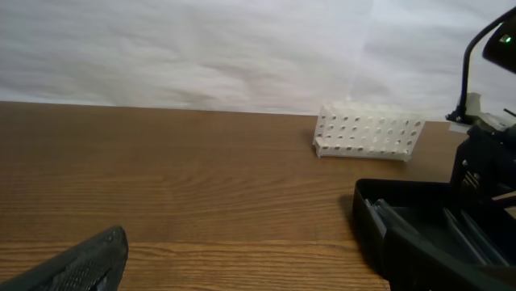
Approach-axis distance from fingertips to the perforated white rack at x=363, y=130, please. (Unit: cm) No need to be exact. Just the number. 37
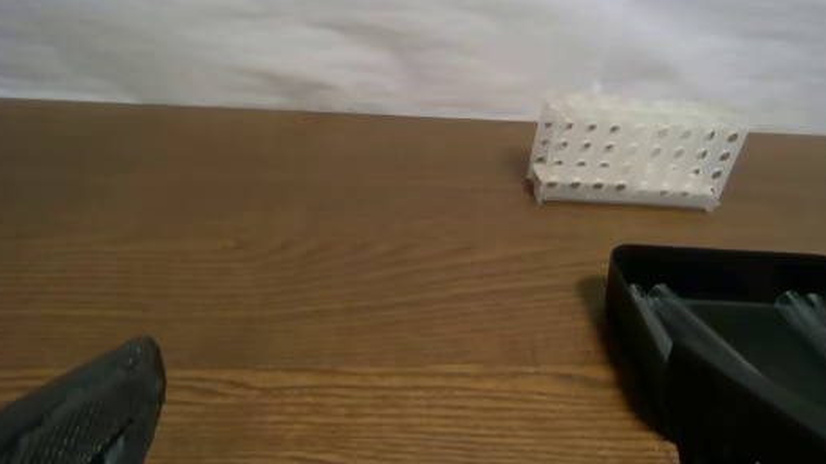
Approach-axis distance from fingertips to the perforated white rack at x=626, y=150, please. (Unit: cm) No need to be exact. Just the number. 37
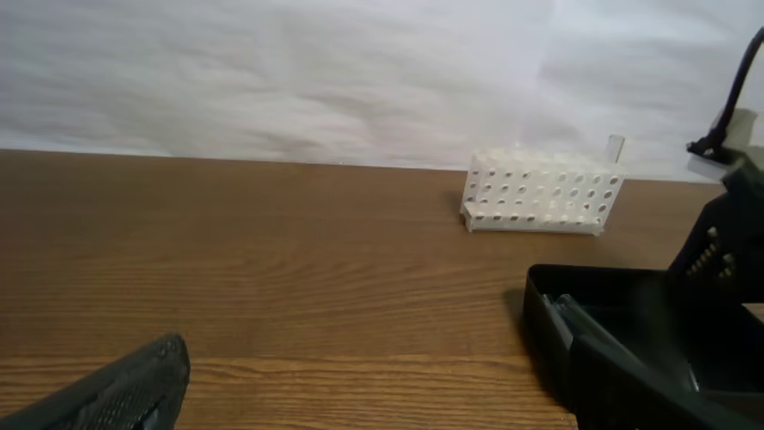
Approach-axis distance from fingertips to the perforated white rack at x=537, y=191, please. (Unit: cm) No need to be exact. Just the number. 37
